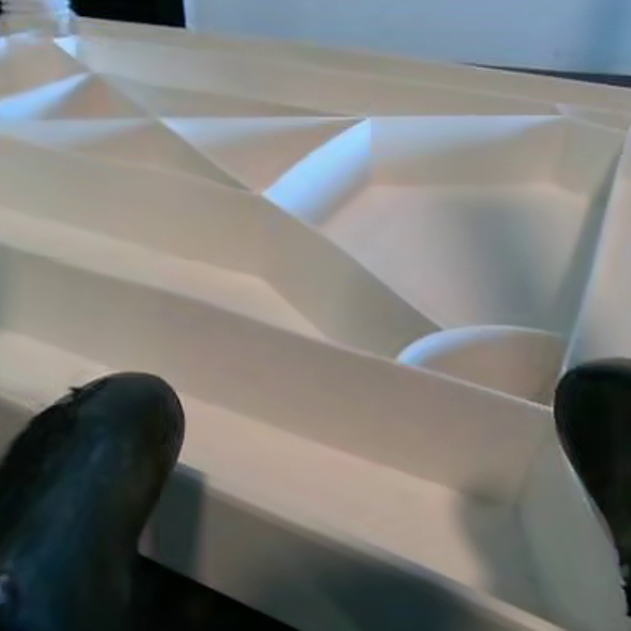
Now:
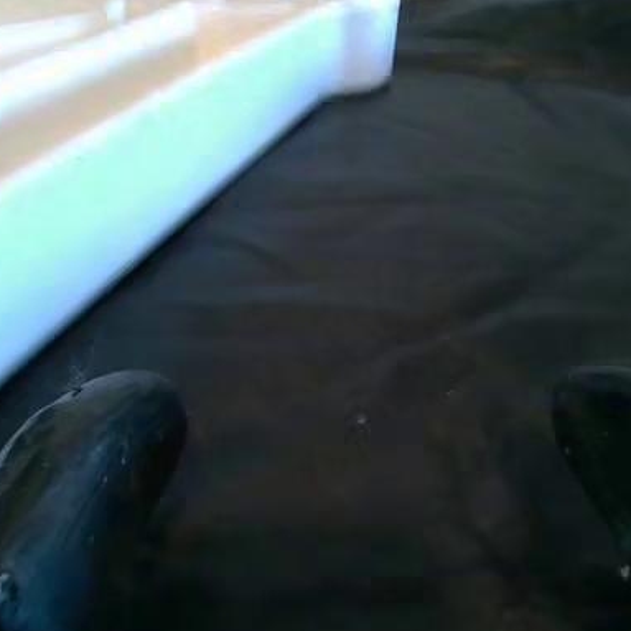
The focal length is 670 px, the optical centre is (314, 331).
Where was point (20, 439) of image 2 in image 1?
on the gripper
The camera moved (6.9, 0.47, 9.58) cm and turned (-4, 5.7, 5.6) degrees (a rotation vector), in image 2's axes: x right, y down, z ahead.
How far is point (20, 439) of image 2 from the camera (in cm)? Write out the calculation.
Match in image 1: it moves with the camera, so can't triangulate
Depth by eye ≈ 7.5 cm
